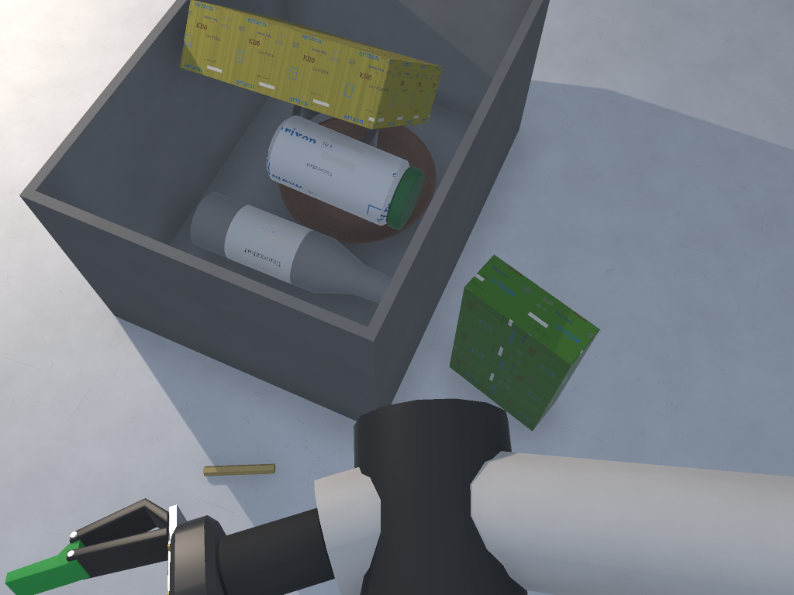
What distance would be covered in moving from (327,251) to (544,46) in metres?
0.425

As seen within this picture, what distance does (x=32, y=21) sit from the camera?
3.133 ft

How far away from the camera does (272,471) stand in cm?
69.3

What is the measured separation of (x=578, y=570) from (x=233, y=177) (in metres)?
0.594

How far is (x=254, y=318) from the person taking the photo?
0.586m

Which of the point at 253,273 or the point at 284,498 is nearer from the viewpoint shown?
the point at 284,498

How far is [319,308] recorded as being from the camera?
0.532m

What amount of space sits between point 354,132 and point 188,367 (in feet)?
1.067

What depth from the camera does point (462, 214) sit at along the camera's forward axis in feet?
2.300

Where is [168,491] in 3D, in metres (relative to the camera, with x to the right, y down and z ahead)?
(-0.212, 0.180, 0.691)

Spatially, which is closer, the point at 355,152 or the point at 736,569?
the point at 736,569

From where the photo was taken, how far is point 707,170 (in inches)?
33.74

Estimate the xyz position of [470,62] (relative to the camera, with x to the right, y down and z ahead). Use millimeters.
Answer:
(80, -256, 810)

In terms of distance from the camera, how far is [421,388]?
738 mm

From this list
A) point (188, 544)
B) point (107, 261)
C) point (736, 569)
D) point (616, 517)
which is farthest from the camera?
point (107, 261)

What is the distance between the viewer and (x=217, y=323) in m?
0.641

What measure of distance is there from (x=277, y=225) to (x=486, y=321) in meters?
0.256
